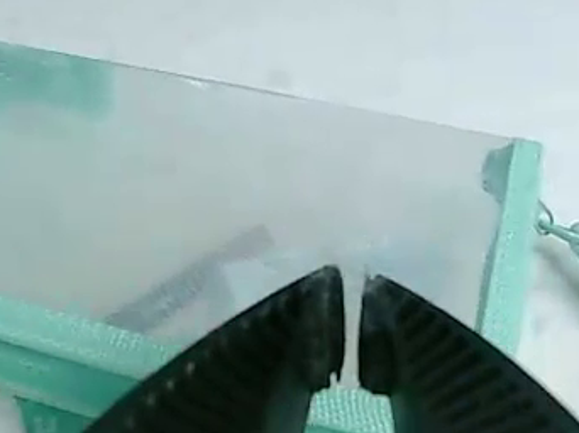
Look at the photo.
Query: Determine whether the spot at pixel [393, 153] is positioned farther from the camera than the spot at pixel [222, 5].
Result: nope
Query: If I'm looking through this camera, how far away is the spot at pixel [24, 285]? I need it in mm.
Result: about 253 mm
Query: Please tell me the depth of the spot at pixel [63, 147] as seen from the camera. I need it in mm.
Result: about 296 mm
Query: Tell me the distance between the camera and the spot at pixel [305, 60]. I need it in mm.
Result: about 343 mm
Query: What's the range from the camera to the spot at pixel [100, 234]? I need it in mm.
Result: about 268 mm
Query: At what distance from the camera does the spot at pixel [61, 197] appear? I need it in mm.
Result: about 279 mm
